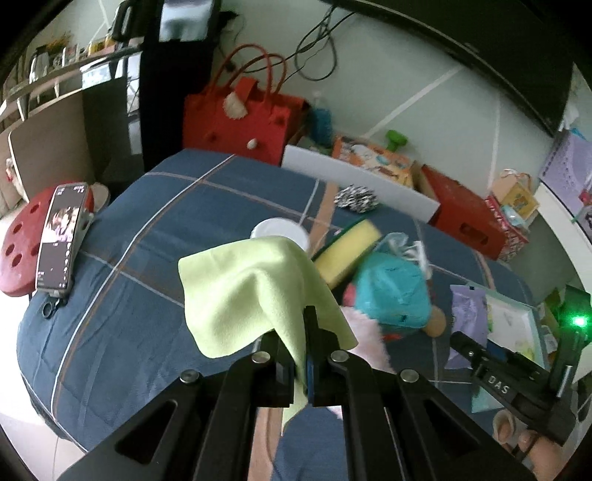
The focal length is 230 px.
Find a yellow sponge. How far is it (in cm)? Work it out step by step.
Location: (336, 261)
Edge pixels: (335, 238), (357, 262)
Size in the image = √((357 - 335)² + (262 - 238)²) = 33 px
True size ≈ 3.2 cm
Distance from the camera = focal length × true size / size in the image = 230 × 3.2 / 33 = 22.3 cm
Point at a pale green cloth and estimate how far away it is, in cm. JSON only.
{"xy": [245, 289], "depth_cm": 10.5}
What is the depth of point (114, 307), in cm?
19.4
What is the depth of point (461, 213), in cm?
52.7
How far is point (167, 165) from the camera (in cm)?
39.5
